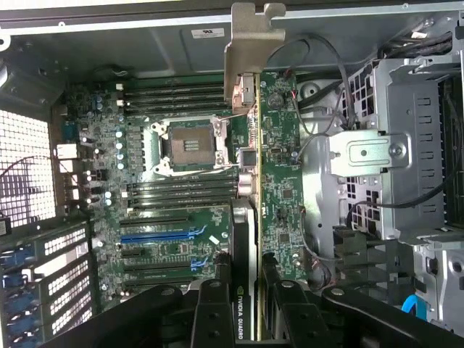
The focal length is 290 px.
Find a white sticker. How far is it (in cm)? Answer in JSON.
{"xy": [207, 32], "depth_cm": 26.5}
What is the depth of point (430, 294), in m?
0.29
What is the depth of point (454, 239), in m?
0.27
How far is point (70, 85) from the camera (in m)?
0.37
